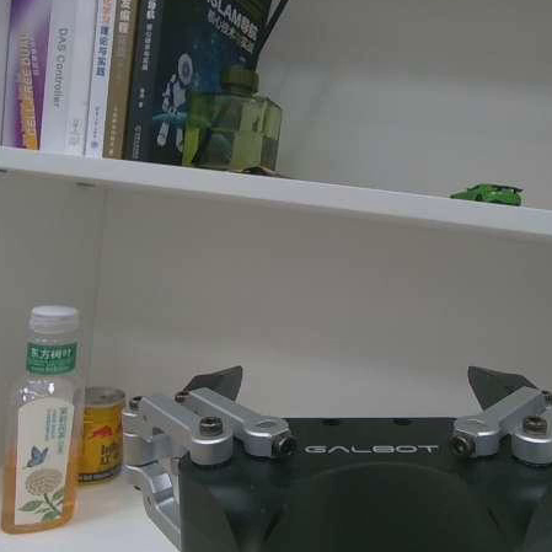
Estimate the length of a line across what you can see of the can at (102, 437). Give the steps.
Physical span ≈ 10.1 cm
Endpoints: (98, 480), (107, 387)
Apparent span = sqrt((107 - 98)^2 + (480 - 387)^2) = 93 px
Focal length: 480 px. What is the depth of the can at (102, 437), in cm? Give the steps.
Depth = focal length * physical span / apparent span = 480 * 10.1 / 93 = 52.1 cm
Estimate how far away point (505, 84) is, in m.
0.575
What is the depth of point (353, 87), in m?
0.602
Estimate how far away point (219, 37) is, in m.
0.533
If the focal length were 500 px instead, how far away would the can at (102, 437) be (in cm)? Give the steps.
Depth = focal length * physical span / apparent span = 500 * 10.1 / 93 = 54.3 cm
